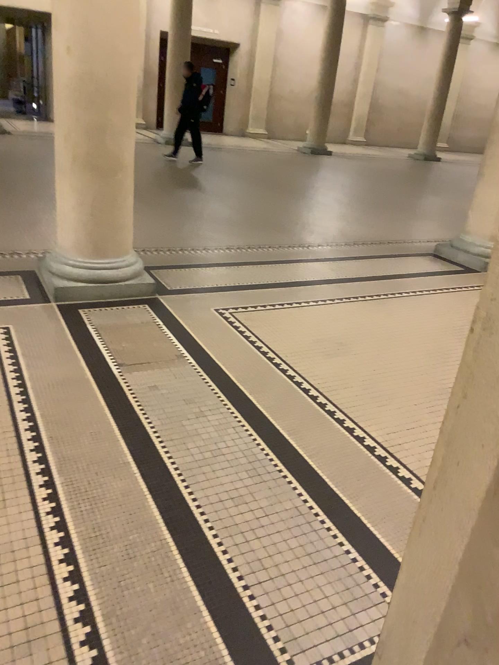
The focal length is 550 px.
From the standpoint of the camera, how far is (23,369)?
2.90 metres

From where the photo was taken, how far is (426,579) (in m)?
0.98

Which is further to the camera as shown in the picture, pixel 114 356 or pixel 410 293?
pixel 410 293

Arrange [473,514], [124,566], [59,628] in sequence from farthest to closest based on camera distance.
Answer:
[124,566], [59,628], [473,514]

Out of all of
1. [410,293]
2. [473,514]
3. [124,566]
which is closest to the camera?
[473,514]

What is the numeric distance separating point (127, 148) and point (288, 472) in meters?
2.51

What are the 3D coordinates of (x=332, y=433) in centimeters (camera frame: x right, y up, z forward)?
(41, -53, 270)

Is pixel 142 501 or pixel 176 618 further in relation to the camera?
pixel 142 501

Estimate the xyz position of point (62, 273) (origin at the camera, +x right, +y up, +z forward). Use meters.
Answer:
(-1.31, 0.37, 3.89)

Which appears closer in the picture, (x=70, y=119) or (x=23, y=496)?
(x=23, y=496)

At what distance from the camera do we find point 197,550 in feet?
6.30

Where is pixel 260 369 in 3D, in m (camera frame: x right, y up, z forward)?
(0.07, -0.26, 3.24)

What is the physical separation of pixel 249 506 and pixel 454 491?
4.53 feet

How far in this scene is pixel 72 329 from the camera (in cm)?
343

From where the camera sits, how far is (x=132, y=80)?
11.8ft

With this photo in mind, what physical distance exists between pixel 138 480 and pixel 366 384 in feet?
4.96

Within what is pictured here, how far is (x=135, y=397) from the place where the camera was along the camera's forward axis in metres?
2.79

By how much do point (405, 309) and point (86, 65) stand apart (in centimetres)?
287

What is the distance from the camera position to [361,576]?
1.89 metres

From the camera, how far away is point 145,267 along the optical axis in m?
4.60

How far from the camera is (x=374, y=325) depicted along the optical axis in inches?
159

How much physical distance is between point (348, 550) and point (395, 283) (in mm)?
3309

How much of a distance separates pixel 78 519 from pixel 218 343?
5.51 feet
